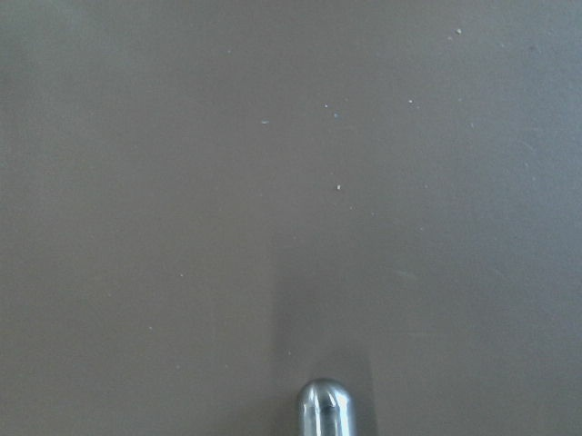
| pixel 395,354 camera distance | 192 millimeters |
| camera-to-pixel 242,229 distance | 200 millimeters |
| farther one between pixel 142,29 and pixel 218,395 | pixel 142,29 |
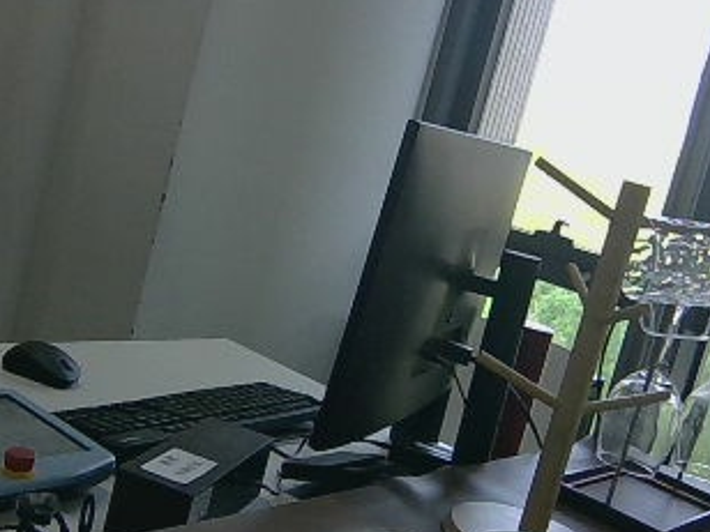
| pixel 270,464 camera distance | 1309 millimeters |
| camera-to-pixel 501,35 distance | 3103 millimeters |
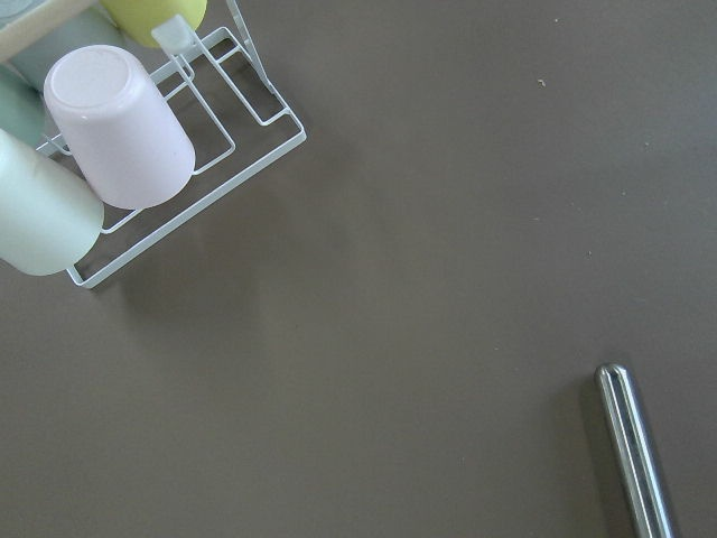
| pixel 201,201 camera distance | 440 millimeters |
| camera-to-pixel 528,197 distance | 430 millimeters |
